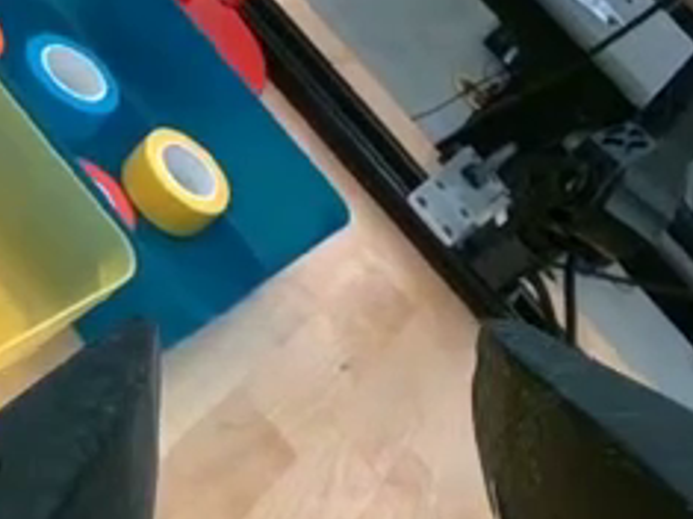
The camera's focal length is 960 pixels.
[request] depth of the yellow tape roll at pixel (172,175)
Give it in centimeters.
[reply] around 54.2 cm
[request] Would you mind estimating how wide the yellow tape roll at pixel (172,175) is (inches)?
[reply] around 2.3 in
